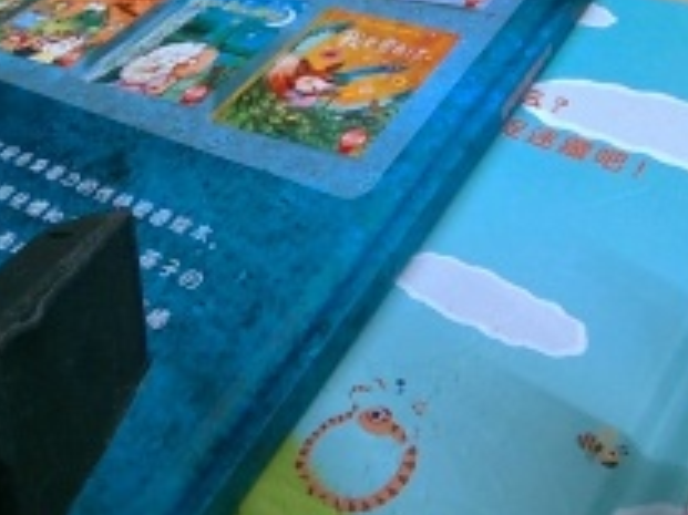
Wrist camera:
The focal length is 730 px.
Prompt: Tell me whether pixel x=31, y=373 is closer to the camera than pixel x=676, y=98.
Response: yes

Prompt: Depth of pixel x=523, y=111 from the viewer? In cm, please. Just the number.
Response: 16.6

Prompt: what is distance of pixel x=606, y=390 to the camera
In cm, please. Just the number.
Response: 11.8

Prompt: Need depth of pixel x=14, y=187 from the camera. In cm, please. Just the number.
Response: 16.6

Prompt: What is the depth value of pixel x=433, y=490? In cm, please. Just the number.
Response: 11.2

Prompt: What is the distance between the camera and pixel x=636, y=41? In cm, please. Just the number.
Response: 17.5

